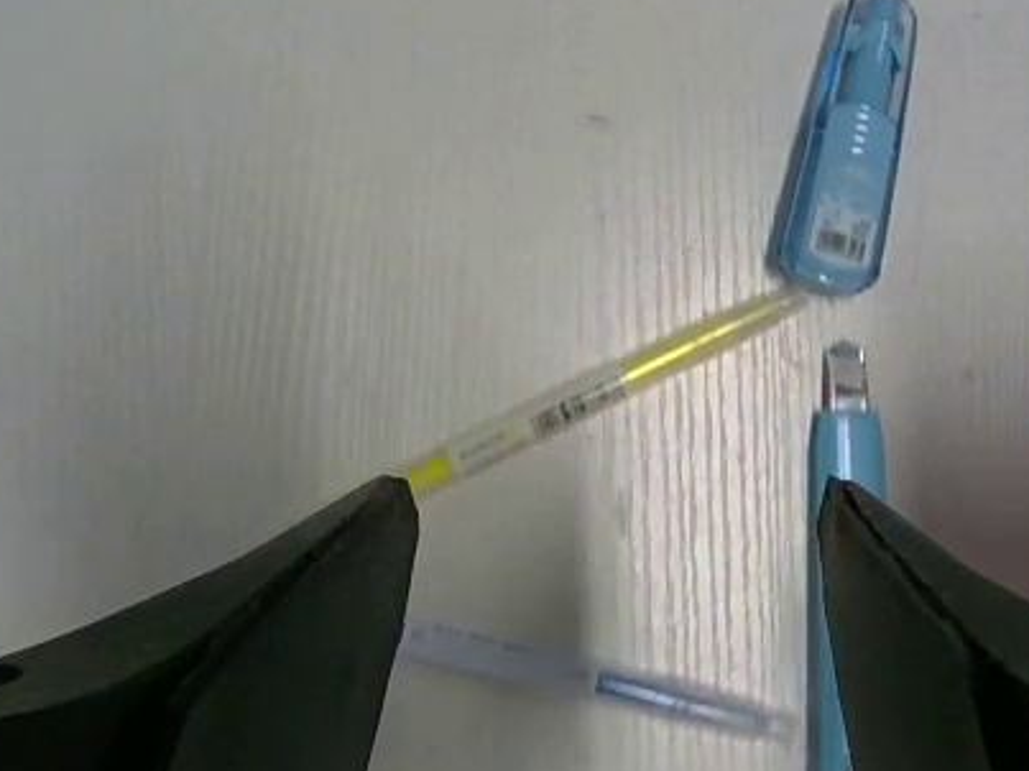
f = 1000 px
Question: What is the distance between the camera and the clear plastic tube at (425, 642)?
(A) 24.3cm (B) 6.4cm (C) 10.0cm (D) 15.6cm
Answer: (A) 24.3cm

